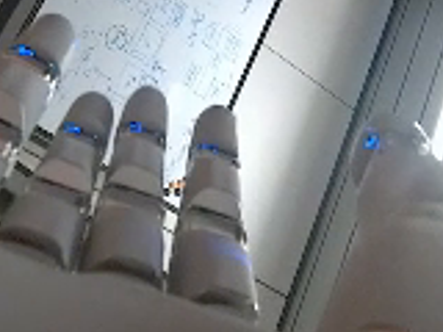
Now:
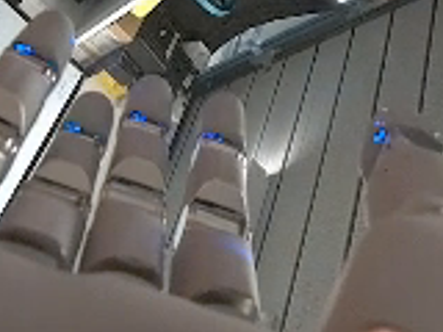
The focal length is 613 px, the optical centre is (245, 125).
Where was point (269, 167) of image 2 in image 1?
out of view
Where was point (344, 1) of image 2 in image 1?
out of view
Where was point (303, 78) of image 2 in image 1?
out of view
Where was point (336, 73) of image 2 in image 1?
out of view
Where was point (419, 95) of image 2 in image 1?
out of view
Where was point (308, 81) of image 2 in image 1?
out of view
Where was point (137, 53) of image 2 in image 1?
out of view
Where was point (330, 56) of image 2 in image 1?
out of view
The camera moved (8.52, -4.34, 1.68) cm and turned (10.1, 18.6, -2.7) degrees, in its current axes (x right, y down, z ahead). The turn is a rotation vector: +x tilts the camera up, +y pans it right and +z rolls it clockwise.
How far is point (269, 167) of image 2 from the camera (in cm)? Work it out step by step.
Match in image 1: out of view, so can't triangulate
Depth ≈ 227.3 cm
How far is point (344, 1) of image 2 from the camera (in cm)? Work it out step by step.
Match in image 1: out of view, so can't triangulate
Depth ≈ 231.8 cm
